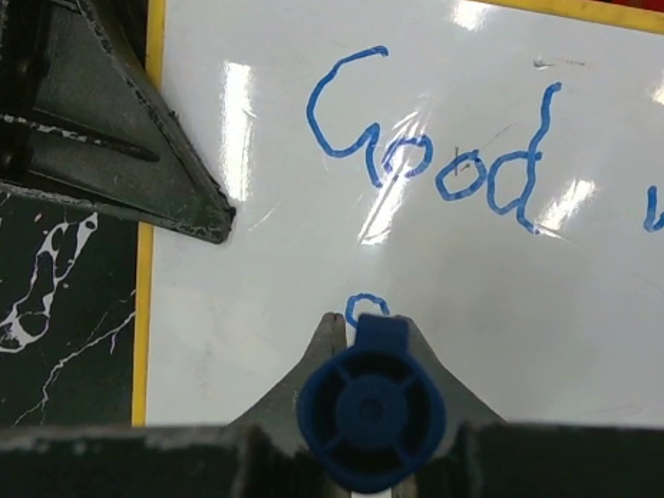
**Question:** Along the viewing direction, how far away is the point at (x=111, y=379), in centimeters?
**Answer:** About 29.6 cm from the camera.

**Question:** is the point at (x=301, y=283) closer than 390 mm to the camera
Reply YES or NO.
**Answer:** YES

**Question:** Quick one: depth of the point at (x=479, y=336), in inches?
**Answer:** Looks like 7.7 in.

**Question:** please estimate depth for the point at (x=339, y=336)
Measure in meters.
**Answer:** Roughly 0.130 m.

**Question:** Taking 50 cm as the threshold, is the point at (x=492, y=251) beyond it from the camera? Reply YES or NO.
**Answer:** NO

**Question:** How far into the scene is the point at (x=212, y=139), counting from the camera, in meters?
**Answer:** The camera is 0.202 m from the point at (x=212, y=139).

